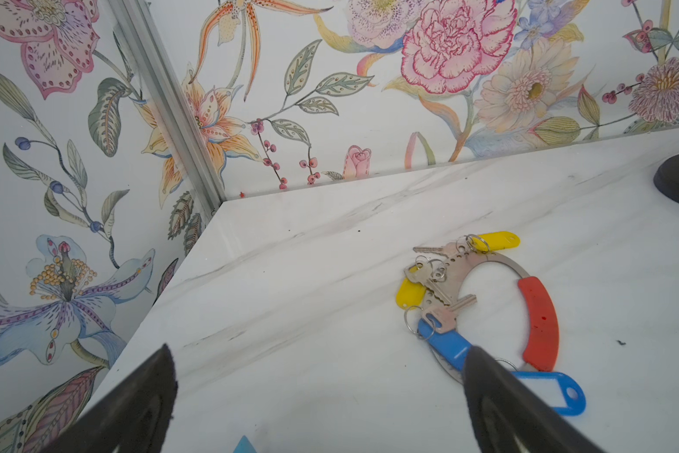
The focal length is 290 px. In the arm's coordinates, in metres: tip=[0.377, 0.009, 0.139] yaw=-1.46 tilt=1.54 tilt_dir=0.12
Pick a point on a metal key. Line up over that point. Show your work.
Metal key: at (444, 313)
Spot straight below the gripper: below the image
Offset right in the image ≈ 0.082 m
Offset up in the image ≈ 0.112 m
Image right, in the arm's axes = (cos(yaw), sin(yaw)) = (cos(-1.46), sin(-1.46)) = (0.111, -0.994)
Image up, in the arm's axes = (-sin(yaw), cos(yaw)) = (0.994, 0.111)
Move = offset right × image right + offset up × image up = 0.082 × (0.111, -0.994) + 0.112 × (0.994, 0.111) = (0.120, -0.069) m
Target = tip + move = (0.377, 0.009) + (0.120, -0.069) = (0.497, -0.060) m
Length of the move = √(0.120² + (-0.069)²) = 0.138 m
Lined up before moving (within 0.02 m)? 0.138 ≥ 0.02, so no
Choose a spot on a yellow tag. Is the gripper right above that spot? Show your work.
Yellow tag: at (502, 241)
Spot straight below the gripper: below the image
Offset right in the image ≈ 0.167 m
Offset up in the image ≈ 0.182 m
Image right, in the arm's axes = (cos(yaw), sin(yaw)) = (cos(-1.46), sin(-1.46)) = (0.111, -0.994)
Image up, in the arm's axes = (-sin(yaw), cos(yaw)) = (0.994, 0.111)
Move = offset right × image right + offset up × image up = 0.167 × (0.111, -0.994) + 0.182 × (0.994, 0.111) = (0.199, -0.146) m
Target = tip + move = (0.377, 0.009) + (0.199, -0.146) = (0.576, -0.137) m
Length of the move = √(0.199² + (-0.146)²) = 0.247 m
Lined up (within 0.02 m)? 0.247 ≥ 0.02, so no
